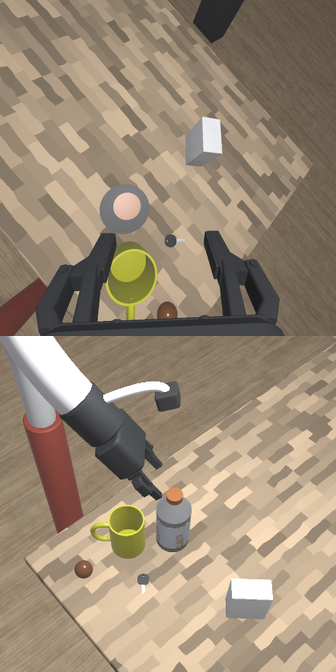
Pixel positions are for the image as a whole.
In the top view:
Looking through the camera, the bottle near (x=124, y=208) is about 202 millimeters away.
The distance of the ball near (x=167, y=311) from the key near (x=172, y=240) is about 109 millimeters.
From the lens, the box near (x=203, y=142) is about 329 millimeters away.
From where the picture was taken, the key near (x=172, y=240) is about 356 millimeters away.
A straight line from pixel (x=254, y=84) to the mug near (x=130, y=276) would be 1912 millimeters long.
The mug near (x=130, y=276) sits 320 millimeters from the camera.
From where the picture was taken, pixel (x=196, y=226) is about 379 millimeters away.
